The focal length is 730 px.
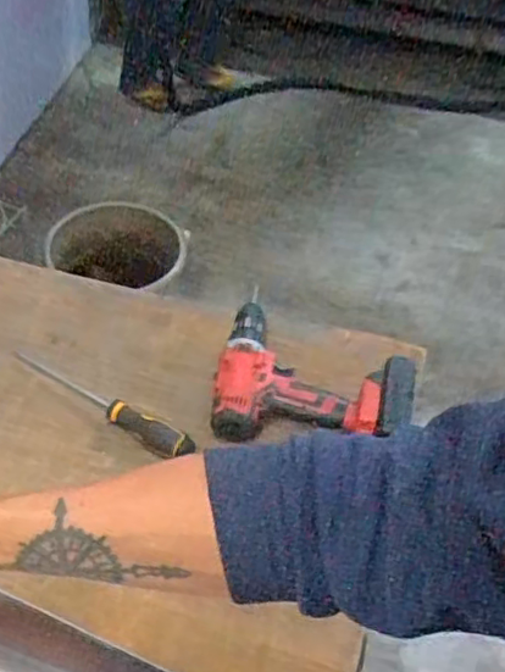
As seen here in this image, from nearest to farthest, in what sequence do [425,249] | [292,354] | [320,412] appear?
[320,412] < [292,354] < [425,249]

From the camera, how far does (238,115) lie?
237.3cm

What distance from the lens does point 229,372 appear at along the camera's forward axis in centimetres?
78.6

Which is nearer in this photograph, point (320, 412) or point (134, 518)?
point (134, 518)

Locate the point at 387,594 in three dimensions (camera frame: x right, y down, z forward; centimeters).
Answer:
(6.1, 11.9, 33.3)

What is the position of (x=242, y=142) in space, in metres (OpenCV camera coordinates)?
(-0.048, -0.573, 2.376)

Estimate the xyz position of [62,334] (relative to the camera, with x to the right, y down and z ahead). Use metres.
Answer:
(-0.227, -0.001, 0.860)

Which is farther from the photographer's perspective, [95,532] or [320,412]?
[320,412]

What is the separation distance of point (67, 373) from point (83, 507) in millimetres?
479

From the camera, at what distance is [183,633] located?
1.987 ft

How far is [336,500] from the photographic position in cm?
33.8

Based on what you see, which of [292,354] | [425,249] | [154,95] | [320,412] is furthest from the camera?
[154,95]

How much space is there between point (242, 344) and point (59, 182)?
5.797 feet

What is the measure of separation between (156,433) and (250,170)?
165.2 centimetres

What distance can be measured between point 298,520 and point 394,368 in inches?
19.23

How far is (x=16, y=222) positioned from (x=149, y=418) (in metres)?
0.801

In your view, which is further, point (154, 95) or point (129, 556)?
point (154, 95)

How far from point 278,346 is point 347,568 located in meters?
0.543

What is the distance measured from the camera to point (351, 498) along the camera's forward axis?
336mm

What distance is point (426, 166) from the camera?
2.357m

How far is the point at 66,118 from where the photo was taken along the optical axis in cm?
233.4

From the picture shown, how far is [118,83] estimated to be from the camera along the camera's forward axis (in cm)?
245.9

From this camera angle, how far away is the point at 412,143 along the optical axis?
2419mm
